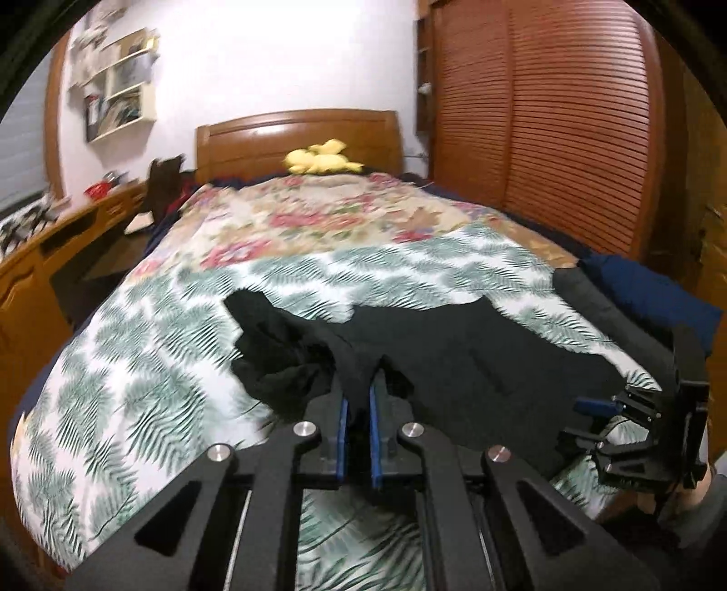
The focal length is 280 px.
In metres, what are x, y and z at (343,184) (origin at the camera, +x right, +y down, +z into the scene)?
(-0.097, -0.679, 1.500)

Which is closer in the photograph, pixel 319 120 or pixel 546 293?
pixel 546 293

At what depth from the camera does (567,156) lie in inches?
27.08

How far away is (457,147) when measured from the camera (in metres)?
1.355

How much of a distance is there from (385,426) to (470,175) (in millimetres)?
1539

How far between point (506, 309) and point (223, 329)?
1.732 feet

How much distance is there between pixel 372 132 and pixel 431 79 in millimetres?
596

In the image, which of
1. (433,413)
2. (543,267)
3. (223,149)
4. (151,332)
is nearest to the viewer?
(433,413)

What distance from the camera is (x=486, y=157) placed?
3.742 feet

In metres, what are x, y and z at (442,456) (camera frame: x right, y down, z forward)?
(0.022, 0.042, 0.065)

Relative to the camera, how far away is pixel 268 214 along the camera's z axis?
1.107 metres

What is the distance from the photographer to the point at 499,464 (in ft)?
0.201

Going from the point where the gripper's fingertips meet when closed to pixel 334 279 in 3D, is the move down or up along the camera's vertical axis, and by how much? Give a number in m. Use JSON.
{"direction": "up", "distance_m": 0.084}

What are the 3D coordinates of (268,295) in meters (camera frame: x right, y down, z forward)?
(-0.188, -0.014, 0.550)

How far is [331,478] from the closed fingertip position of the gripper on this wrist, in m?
0.068

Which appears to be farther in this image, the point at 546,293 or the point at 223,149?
the point at 223,149

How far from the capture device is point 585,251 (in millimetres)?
626

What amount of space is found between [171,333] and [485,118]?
1498mm

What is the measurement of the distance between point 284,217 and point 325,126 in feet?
3.414

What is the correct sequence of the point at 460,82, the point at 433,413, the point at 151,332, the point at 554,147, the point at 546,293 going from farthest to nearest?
the point at 460,82 > the point at 554,147 > the point at 546,293 > the point at 151,332 > the point at 433,413

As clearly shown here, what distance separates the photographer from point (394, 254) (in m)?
0.707

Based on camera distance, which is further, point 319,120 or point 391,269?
point 319,120

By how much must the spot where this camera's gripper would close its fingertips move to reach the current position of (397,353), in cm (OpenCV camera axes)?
(4.9, 3.2, 23.2)

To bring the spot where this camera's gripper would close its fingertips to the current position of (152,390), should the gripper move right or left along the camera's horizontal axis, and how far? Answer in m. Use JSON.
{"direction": "left", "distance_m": 0.300}

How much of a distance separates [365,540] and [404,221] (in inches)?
35.79

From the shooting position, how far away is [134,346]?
0.390 m

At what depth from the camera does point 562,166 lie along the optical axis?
2.383 ft
